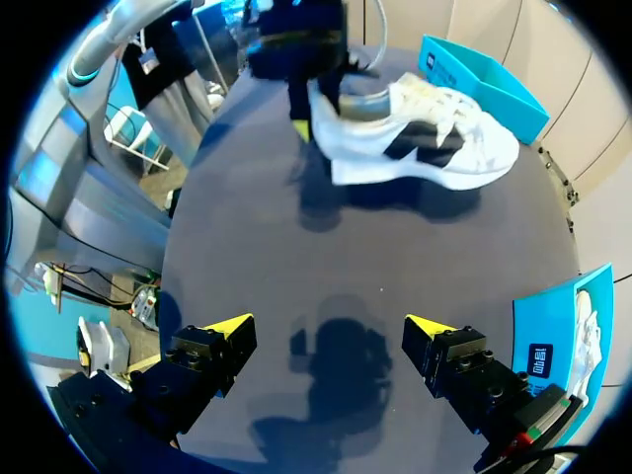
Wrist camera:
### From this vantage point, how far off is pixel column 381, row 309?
That's 0.268 m.

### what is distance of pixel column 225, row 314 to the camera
It's roughly 0.278 m from the lens.

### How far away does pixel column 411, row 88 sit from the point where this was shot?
Maybe 0.184 m.

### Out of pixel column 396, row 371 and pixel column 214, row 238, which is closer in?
Pixel column 396, row 371, it seems.

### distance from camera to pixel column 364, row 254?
The camera is 0.294 m from pixel column 364, row 254.

